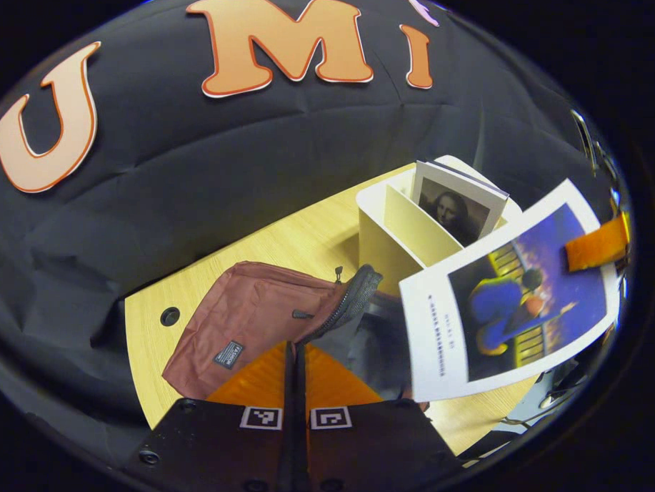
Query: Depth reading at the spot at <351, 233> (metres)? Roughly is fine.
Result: 0.59
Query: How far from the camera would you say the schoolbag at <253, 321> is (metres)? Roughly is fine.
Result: 0.33
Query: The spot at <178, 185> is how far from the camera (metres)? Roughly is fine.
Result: 0.35
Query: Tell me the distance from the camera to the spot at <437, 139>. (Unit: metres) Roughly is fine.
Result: 0.79
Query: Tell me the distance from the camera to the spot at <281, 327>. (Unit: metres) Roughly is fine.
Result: 0.33
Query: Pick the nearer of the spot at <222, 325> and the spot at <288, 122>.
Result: spot at <222, 325>
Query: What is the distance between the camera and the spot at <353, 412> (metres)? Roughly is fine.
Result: 0.06
